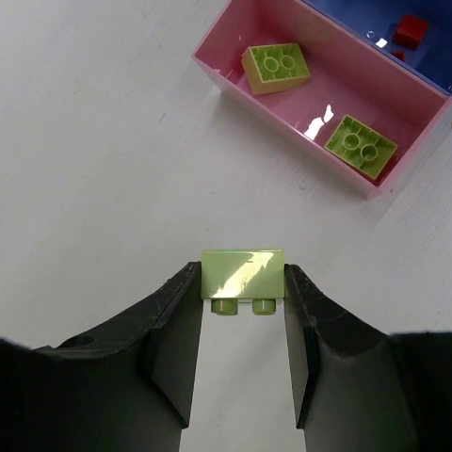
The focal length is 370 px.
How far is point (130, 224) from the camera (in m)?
0.352
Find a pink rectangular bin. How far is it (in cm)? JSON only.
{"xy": [355, 82], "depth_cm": 29.9}
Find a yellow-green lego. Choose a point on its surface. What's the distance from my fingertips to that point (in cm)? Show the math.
Where the fingertips would meet: at (242, 271), depth: about 14.9 cm
Yellow-green lego: at (276, 68), depth: about 29.7 cm
Forward = object depth - fingertip depth = 29.7 - 14.9 = 14.8 cm
Right of the fingertips: about 2.2 cm
Down from the fingertips: about -14.8 cm
Straight-line distance = sqrt(forward^2 + right^2 + down^2) = sqrt(14.8^2 + 2.2^2 + (-14.8)^2) = 21.0 cm
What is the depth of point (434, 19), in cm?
29.1
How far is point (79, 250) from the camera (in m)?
0.363
